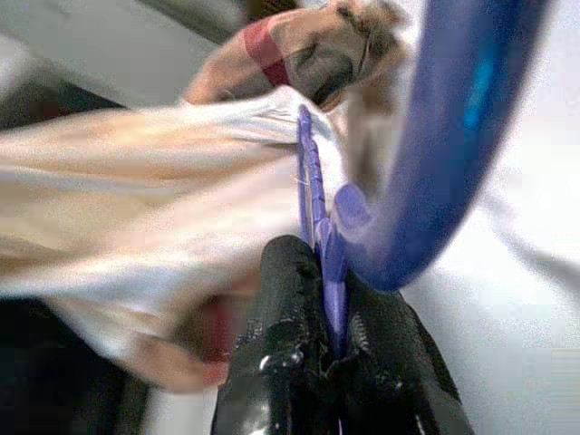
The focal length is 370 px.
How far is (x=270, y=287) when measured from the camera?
67 millimetres

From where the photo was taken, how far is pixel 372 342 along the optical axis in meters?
0.06

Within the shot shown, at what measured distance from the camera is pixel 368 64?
0.22 meters

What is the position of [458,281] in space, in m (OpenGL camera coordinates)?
(0.064, -0.026, -0.139)

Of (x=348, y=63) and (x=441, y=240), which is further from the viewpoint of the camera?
(x=348, y=63)

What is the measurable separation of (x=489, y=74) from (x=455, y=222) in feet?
0.06

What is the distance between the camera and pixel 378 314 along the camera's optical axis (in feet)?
0.21

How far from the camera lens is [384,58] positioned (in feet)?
0.72

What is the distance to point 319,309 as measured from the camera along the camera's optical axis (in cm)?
6.6

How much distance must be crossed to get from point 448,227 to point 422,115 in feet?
0.05

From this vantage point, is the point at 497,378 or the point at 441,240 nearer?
the point at 441,240

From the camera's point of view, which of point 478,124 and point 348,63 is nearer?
point 478,124

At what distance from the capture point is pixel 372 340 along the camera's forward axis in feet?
0.20

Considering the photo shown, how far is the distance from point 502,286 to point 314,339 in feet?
0.30

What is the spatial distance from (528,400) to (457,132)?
3.96 inches

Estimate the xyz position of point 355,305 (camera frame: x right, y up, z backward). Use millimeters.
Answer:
(12, -17, -66)

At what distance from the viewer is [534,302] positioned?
0.11m

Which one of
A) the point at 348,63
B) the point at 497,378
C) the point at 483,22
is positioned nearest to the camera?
the point at 483,22

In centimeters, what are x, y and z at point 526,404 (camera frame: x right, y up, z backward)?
(6.8, -5.6, -10.6)

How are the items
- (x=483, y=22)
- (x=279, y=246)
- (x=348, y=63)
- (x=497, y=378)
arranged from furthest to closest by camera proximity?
(x=348, y=63) > (x=497, y=378) > (x=279, y=246) > (x=483, y=22)

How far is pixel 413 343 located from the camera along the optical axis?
6.1 cm
